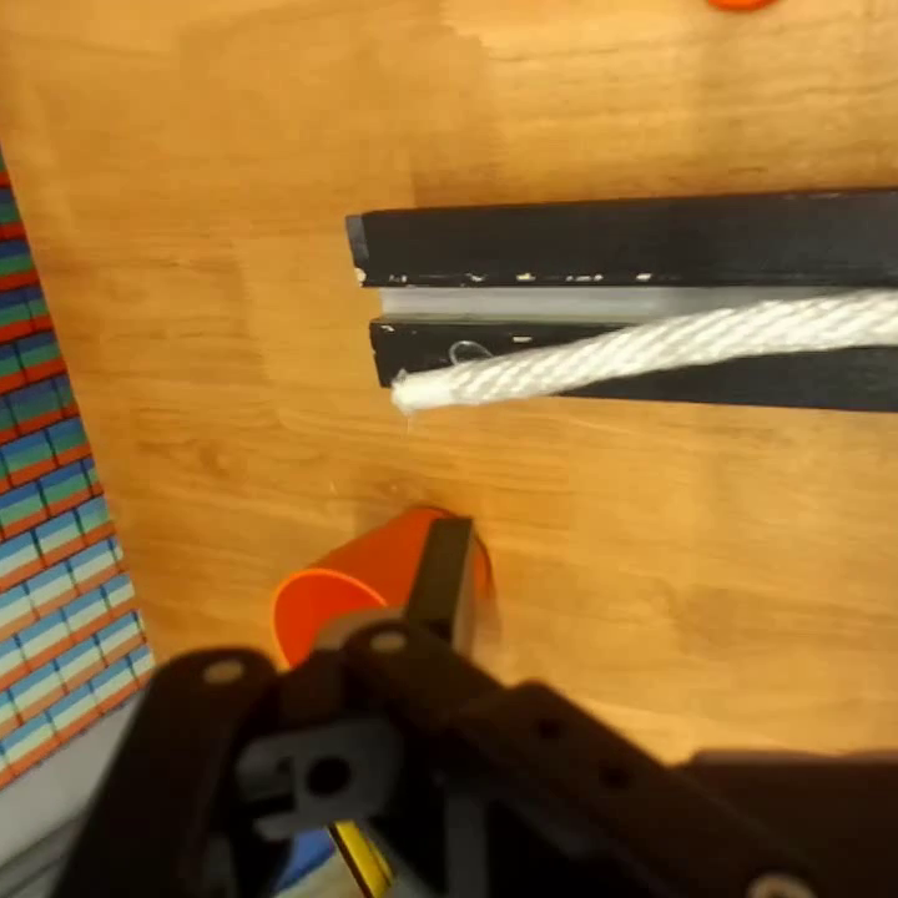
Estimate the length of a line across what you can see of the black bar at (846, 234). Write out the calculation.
Real span ≈ 2.8 cm
Edges: (846, 191), (848, 284)
Span in the image = √((848 - 846)² + (284 - 191)²) = 93 px
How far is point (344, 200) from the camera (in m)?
0.416
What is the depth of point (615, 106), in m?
0.348
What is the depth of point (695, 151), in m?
0.342
